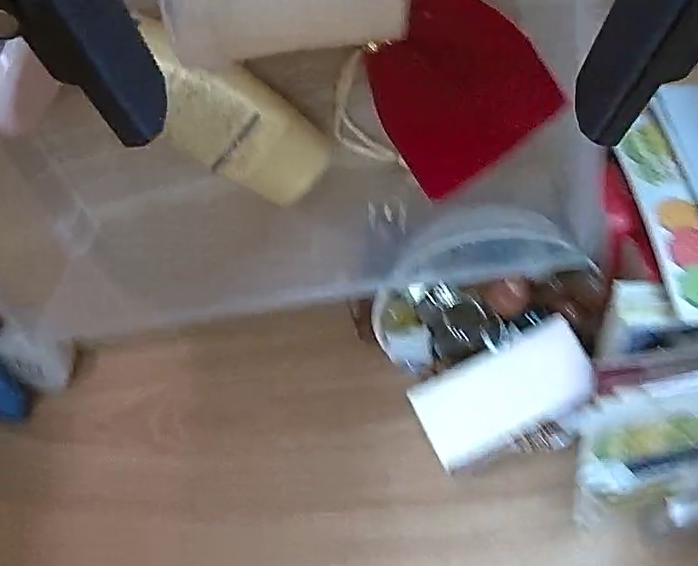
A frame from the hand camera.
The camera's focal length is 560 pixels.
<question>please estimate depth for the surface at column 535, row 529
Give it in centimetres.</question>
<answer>23.5 cm or so.</answer>
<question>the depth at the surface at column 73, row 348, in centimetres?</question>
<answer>I'd say 37.6 cm.</answer>
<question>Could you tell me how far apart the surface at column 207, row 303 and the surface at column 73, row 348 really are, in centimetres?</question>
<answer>They're about 21.6 cm apart.</answer>
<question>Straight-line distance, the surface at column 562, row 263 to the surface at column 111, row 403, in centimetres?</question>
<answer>roughly 30.7 cm</answer>
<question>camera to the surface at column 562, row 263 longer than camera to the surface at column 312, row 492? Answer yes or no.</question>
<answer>No.</answer>
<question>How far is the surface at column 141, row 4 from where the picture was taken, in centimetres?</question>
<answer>That's 19.4 cm.</answer>
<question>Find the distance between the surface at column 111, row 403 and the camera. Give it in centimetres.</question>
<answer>Somewhere near 35.7 cm.</answer>
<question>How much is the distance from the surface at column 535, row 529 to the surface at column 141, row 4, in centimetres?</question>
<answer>Estimated: 28.9 cm.</answer>
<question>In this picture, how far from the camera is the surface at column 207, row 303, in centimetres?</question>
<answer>The depth is 22.2 cm.</answer>
